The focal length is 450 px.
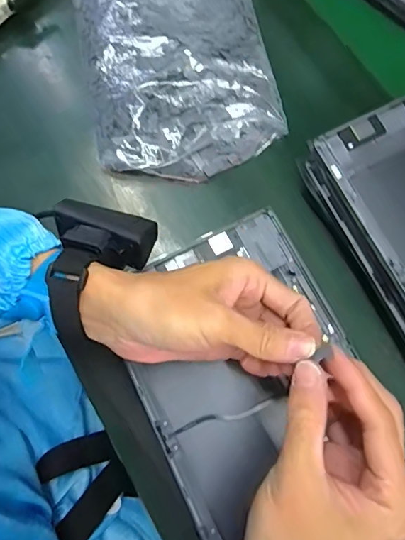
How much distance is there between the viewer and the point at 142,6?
17.30 inches

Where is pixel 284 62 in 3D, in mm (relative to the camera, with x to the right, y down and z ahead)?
(88, -225, 475)

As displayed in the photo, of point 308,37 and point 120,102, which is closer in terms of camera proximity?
point 120,102

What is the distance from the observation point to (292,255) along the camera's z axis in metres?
0.381

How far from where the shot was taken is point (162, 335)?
262 millimetres

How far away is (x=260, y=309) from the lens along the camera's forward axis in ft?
1.012

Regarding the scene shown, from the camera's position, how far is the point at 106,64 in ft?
1.404

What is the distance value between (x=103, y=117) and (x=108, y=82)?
3.7cm

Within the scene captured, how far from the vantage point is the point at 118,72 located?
42.5cm

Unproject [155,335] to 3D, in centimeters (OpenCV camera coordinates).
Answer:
(-2.7, 3.8, 26.4)

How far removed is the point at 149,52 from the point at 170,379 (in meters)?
0.309

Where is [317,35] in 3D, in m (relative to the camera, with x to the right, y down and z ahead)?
(0.123, -0.251, 0.466)

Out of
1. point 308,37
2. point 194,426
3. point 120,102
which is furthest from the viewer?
point 308,37

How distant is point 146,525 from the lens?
0.509 m

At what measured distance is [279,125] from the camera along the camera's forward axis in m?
0.427

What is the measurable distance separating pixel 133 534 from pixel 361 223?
393 millimetres

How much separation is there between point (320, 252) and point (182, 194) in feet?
0.460

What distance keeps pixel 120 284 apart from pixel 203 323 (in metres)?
0.056

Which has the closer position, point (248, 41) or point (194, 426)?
point (194, 426)

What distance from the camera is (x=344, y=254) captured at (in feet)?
1.367

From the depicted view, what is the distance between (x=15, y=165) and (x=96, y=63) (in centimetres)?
13.1

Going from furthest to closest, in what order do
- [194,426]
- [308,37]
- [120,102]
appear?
[308,37], [120,102], [194,426]
